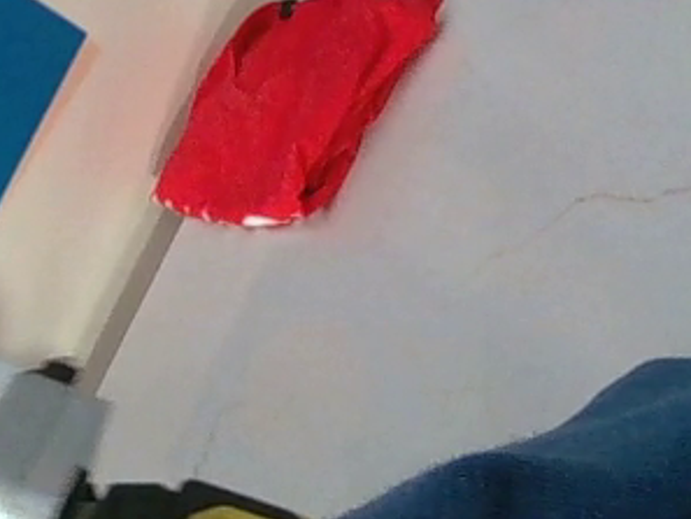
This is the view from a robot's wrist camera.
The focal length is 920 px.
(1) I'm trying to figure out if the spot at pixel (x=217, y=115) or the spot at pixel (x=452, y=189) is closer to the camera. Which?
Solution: The spot at pixel (x=452, y=189) is nearer.
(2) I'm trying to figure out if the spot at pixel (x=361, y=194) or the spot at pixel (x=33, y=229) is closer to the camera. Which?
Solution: The spot at pixel (x=361, y=194) is nearer.
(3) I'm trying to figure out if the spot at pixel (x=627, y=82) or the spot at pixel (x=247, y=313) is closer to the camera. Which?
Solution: The spot at pixel (x=627, y=82) is nearer.
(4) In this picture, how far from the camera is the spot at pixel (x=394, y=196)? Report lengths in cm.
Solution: Roughly 55.8 centimeters from the viewpoint.
